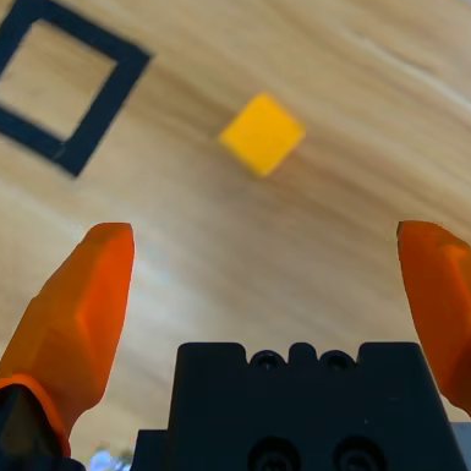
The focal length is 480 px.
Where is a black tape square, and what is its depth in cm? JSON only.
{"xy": [33, 6], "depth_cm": 33.0}
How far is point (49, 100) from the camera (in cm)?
32.9
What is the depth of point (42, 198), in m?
0.326
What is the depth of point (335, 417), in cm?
7.0
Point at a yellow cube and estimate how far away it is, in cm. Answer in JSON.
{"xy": [264, 133], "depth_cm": 29.8}
